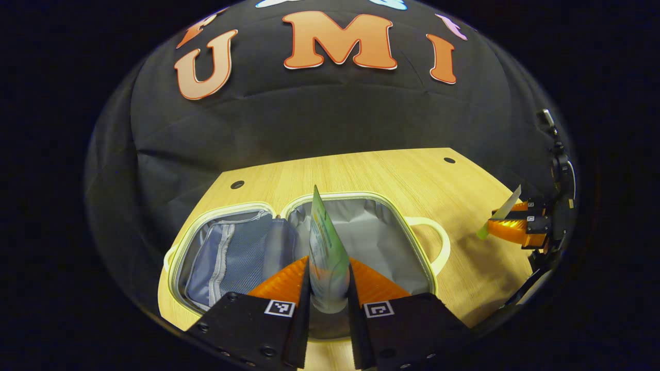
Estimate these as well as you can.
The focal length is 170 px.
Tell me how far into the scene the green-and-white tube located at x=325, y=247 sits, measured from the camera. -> The depth is 10.9 cm.
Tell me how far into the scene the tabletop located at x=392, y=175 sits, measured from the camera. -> The depth is 52.8 cm.
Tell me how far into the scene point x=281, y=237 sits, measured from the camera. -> The depth is 26.8 cm.
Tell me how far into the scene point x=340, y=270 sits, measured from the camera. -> The depth is 10.0 cm.
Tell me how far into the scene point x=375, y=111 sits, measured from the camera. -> The depth is 53.4 cm.
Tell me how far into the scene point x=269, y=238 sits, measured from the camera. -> The depth is 26.5 cm.
